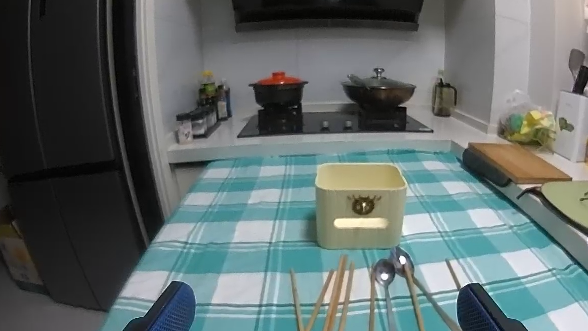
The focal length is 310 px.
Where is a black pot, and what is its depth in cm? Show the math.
Pixel: (285, 94)
Edges: (254, 95), (302, 93)
Size in pixels = sqrt((302 - 254)**2 + (95 - 93)**2) = 48 px
Real size ~ 19.6 cm
Depth = focal length * real size / size in pixels = 310 * 19.6 / 48 = 126.6 cm
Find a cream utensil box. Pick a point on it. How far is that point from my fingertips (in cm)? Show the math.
Where the fingertips would meet: at (323, 277), depth ~ 13.1 cm
Cream utensil box: at (358, 197), depth ~ 52.8 cm
Forward = object depth - fingertip depth = 52.8 - 13.1 = 39.7 cm
Right of the fingertips ~ 5.9 cm
Down from the fingertips ~ -3.2 cm
Total distance = sqrt(forward**2 + right**2 + down**2) = sqrt(39.7**2 + 5.9**2 + (-3.2)**2) = 40.3 cm
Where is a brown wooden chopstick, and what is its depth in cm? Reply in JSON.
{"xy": [314, 315], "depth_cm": 42.3}
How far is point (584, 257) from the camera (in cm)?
44.4
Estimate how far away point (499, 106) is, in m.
1.106
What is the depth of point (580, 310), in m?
0.363
